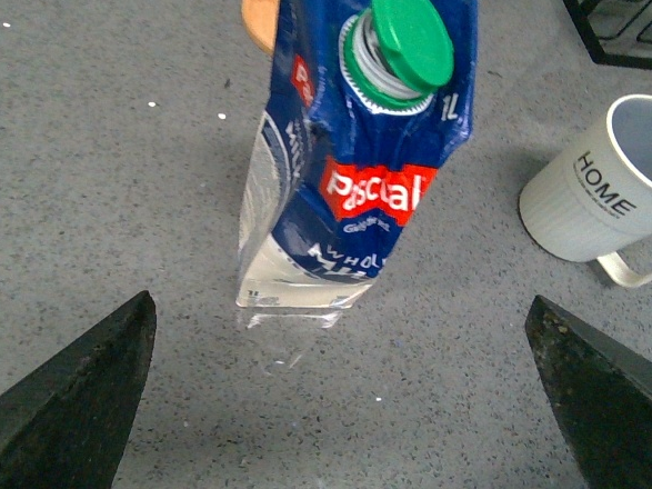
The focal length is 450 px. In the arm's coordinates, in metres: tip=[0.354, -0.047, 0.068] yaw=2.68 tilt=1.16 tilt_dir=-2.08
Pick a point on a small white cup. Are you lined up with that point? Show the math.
Small white cup: pixel (587, 206)
Where the gripper would land, going straight down: (273, 454)
Gap right in the picture ~ 0.193 m
Gap up in the picture ~ 0.138 m
Picture right, in the arm's axes = (cos(yaw), sin(yaw)) = (cos(2.68), sin(2.68)) = (-0.895, 0.445)
Picture up, in the arm's axes = (-sin(yaw), cos(yaw)) = (-0.445, -0.895)
Move = gap right * picture right + gap up * picture up = 0.193 * (-0.895, 0.445) + 0.138 * (-0.445, -0.895) = (-0.234, -0.038) m
Goal = tip + move = (0.354, -0.047) + (-0.234, -0.038) = (0.120, -0.085) m
Length of the move = sqrt((-0.234)**2 + (-0.038)**2) = 0.237 m
Lined up (within 0.02 m)? 0.237 >= 0.02, so no
